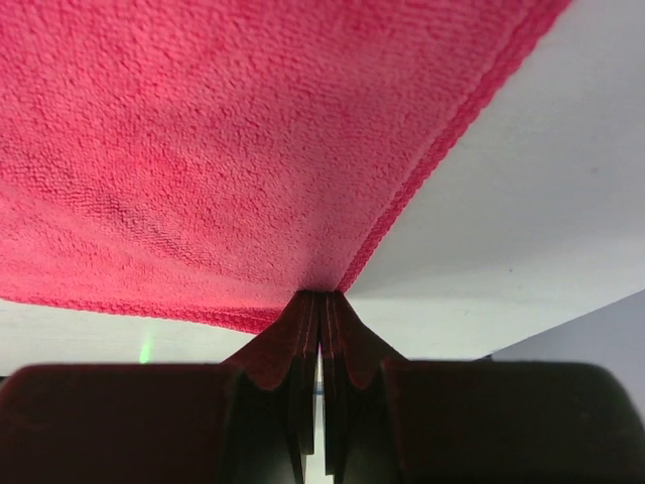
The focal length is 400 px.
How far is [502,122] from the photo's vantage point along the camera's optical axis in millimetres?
75

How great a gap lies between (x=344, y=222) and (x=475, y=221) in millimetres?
37

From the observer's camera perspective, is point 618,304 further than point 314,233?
Yes

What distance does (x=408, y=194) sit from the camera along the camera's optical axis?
9.1 cm

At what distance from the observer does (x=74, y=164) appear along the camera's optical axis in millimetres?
79

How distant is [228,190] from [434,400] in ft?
0.22

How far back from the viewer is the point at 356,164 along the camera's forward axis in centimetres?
8.2

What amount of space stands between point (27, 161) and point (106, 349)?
171mm

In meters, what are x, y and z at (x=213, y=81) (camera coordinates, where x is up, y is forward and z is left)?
(0.026, 0.064, 0.017)

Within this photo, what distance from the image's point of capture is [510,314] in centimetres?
18.0

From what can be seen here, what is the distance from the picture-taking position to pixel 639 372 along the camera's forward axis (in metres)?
0.23

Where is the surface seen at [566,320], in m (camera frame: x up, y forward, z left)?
(-0.038, 0.190, -0.119)

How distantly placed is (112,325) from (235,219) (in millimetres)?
119

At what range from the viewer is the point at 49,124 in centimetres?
7.0

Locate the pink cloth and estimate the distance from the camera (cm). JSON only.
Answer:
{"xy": [222, 131], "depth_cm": 7.3}

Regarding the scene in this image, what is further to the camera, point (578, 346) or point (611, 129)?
point (578, 346)

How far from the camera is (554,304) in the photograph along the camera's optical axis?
0.17m

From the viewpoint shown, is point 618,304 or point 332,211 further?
point 618,304
